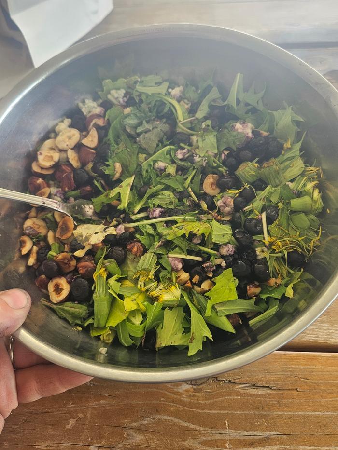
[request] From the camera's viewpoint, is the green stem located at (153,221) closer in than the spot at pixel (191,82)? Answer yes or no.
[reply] yes
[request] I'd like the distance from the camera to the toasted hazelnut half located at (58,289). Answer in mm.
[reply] 280
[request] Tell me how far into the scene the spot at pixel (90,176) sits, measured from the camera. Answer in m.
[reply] 0.313
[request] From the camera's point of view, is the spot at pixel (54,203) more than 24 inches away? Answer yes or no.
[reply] no
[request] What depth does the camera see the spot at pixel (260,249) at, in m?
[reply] 0.282
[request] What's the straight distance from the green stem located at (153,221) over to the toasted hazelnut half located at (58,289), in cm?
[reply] 7.4
